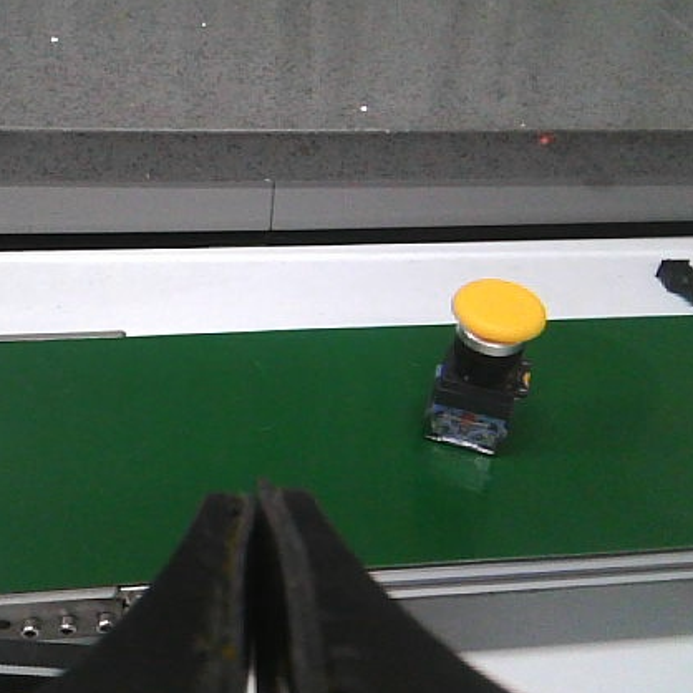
The yellow button at pixel (498,310) measures 3.7 cm across.
The range from the camera to the yellow button at pixel (498,310) is 34.0 cm.
